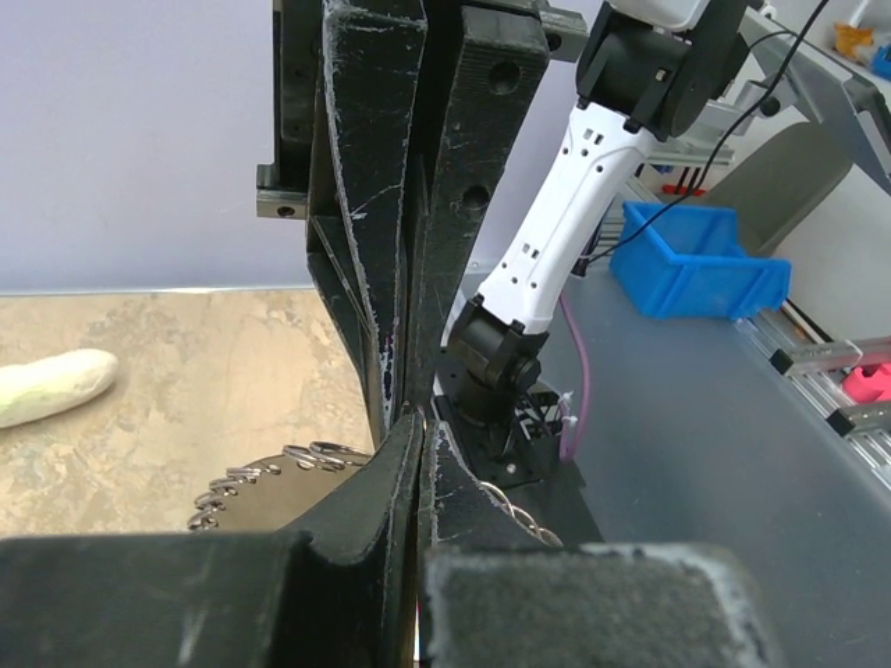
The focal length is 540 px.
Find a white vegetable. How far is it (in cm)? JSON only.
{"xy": [49, 387], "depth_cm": 48.4}
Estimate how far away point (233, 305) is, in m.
0.671
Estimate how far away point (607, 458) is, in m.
0.593
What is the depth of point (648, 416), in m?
0.655
